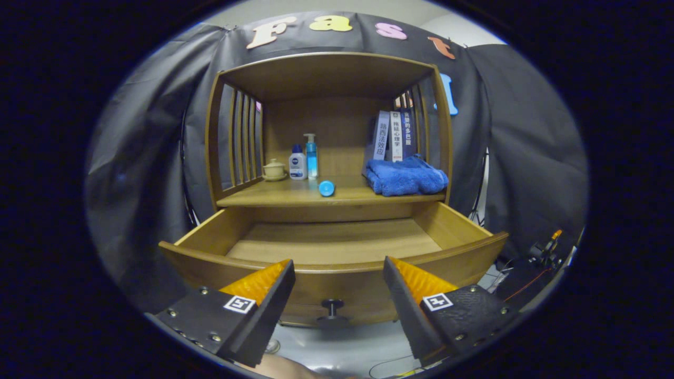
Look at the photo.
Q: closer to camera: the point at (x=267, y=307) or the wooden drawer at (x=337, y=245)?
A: Looks like the point at (x=267, y=307).
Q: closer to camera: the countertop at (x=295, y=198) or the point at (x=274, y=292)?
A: Looks like the point at (x=274, y=292).
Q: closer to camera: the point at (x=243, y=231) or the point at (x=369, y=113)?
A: Looks like the point at (x=243, y=231).
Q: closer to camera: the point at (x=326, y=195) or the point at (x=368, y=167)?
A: Looks like the point at (x=326, y=195).
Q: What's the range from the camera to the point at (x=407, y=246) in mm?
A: Roughly 361 millimetres from the viewpoint.
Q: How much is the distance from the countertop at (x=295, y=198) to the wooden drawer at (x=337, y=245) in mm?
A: ~153 millimetres
